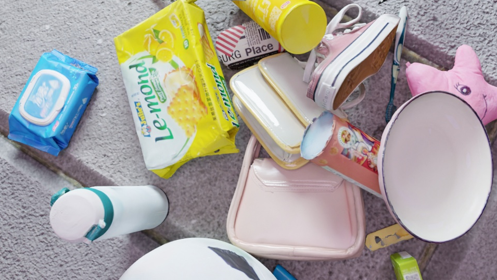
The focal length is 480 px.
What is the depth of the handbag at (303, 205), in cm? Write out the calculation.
Opposite edges: (227, 216), (365, 216)
Real span parallel to the image plane ≈ 20.3 cm
Apparent span = 365 - 227 = 138 px
Distance from the camera = focal length * real span / apparent span = 480 * 20.3 / 138 = 70.6 cm
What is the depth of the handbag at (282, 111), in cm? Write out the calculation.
Opposite edges: (260, 60), (301, 166)
Real span parallel to the image plane ≈ 16.8 cm
Apparent span = sqrt((301 - 260)^2 + (166 - 60)^2) = 114 px
Distance from the camera = focal length * real span / apparent span = 480 * 16.8 / 114 = 70.7 cm
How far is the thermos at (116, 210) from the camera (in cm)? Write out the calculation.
Opposite edges: (49, 216), (168, 213)
Real span parallel to the image plane ≈ 15.7 cm
Apparent span = sqrt((168 - 49)^2 + (216 - 213)^2) = 119 px
Distance from the camera = focal length * real span / apparent span = 480 * 15.7 / 119 = 63.3 cm
